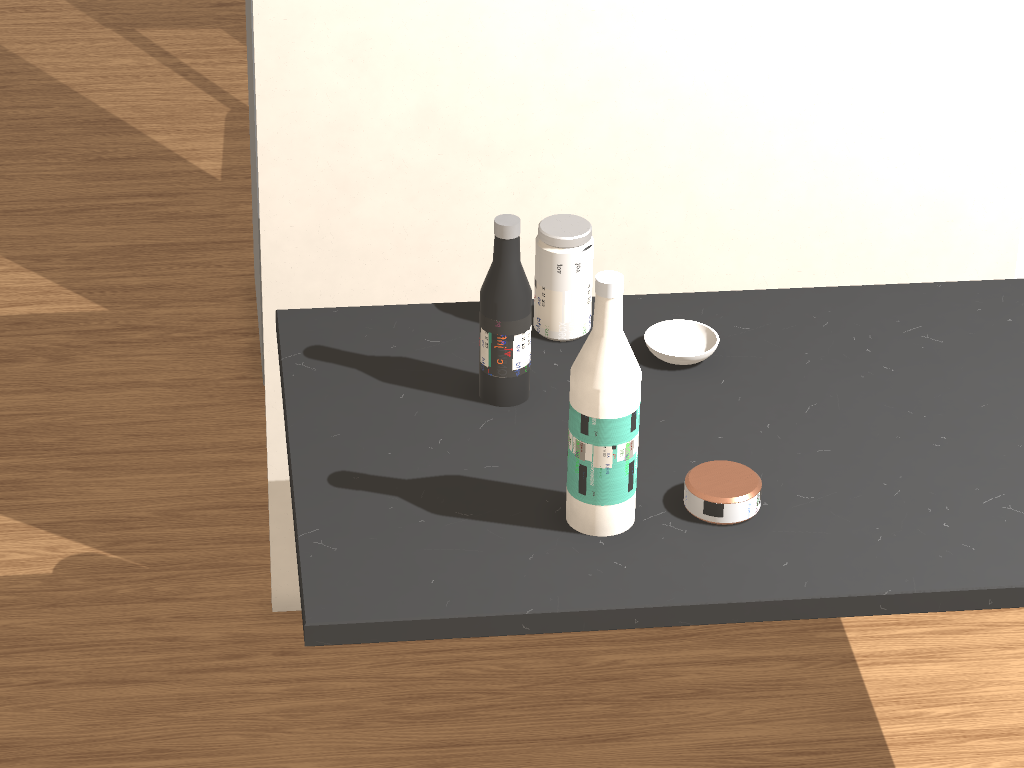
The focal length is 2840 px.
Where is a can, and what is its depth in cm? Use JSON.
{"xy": [722, 492], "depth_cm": 311.1}
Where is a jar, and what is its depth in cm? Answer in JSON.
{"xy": [563, 277], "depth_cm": 340.7}
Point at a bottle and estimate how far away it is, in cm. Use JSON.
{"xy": [505, 321], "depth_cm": 326.6}
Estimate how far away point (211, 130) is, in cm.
535.6
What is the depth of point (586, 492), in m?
3.071
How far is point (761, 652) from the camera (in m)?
3.959
